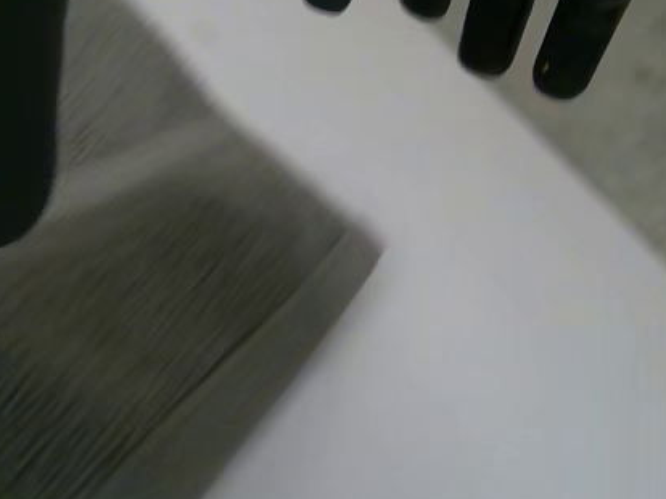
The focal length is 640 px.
estimated depth of the spot at 449,79: 58.4 cm
true distance the spot at 612,102 to the spot at 608,177: 7.5 cm
straight-line distance the spot at 539,123 to the spot at 560,153: 3.7 cm
real distance the spot at 449,79 to the spot at 642,226: 24.0 cm
the spot at 539,123 camera distance: 62.6 cm
